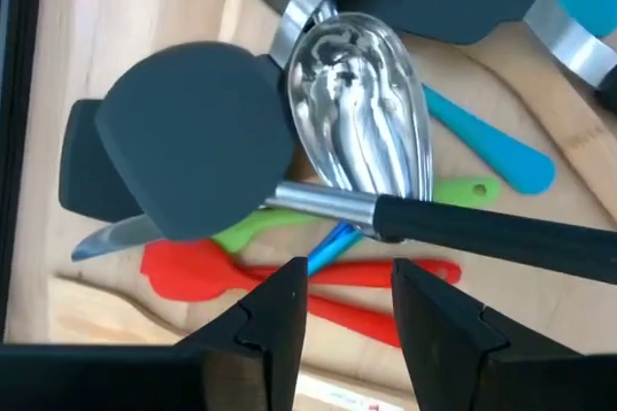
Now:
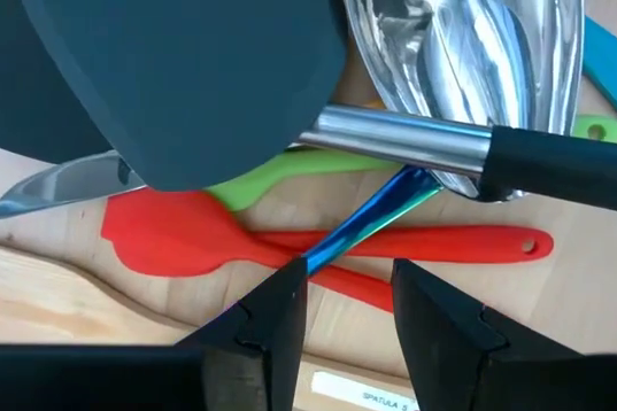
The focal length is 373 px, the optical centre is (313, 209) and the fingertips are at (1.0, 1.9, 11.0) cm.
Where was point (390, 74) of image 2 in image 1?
[321, 159]
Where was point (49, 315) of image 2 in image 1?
[105, 330]
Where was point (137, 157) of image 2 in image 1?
[161, 219]
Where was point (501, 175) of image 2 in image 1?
[386, 226]
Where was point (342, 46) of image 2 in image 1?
[292, 140]
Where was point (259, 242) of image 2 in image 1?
[249, 276]
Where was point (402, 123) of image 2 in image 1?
[328, 193]
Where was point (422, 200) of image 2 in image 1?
[358, 243]
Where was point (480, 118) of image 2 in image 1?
[382, 188]
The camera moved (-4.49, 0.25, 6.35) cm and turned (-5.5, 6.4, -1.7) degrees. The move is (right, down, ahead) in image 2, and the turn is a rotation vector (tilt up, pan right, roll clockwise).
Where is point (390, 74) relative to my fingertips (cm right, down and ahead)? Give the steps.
Match in image 1: (321, 159)
Lens distortion: small
With the camera's turn undone = (321, 159) rotated by (5.5, -6.4, 1.7) degrees = (281, 121)
Disparity in x = 281 - 390 = -109 px
Pixels from centre = 281 - 313 = -32 px
Depth = (focal length · move right - pixels from centre · move ahead) / disparity = (373 · (-4.49) - (-32) · 6.35) / (-109) = (-1674.77 - (-203.2)) / (-109) = -1471.57 / (-109) = 13.5 cm
Right of the camera = (x - centre x) · depth / focal length = (390 - 313) · 13.5 / 373 = 2.8 cm
Down from the camera = (y - centre y) · depth / focal length = (74 - 209) · 13.5 / 373 = -4.9 cm
From the fingertips = (right, down, depth) - fingertips = (2.8, -4.9, 13.5) - (1.0, 1.9, 11.0) = (1.8, -6.8, 2.5) cm
If I closed now, would that point be between the fingertips? no
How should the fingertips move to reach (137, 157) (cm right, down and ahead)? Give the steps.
Match in image 1: (161, 219)
Lens distortion: small
With the camera's turn undone = (161, 219) rotated by (5.5, -6.4, 1.7) degrees = (110, 177)
Disparity in x = 110 - 137 = -27 px
Pixels from centre = 110 - 313 = -203 px
Depth = (focal length · move right - pixels from centre · move ahead) / disparity = (373 · (-4.49) - (-203) · 6.35) / (-27) = (-1674.77 - (-1289.05)) / (-27) = -385.72 / (-27) = 14.3 cm
Right of the camera = (x - centre x) · depth / focal length = (137 - 313) · 14.3 / 373 = -6.7 cm
Down from the camera = (y - centre y) · depth / focal length = (157 - 209) · 14.3 / 373 = -2.0 cm
From the fingertips = (right, down, depth) - fingertips = (-6.7, -2.0, 14.3) - (1.0, 1.9, 11.0) = (-7.7, -3.9, 3.3) cm
If I closed now, would that point be between the fingertips? no
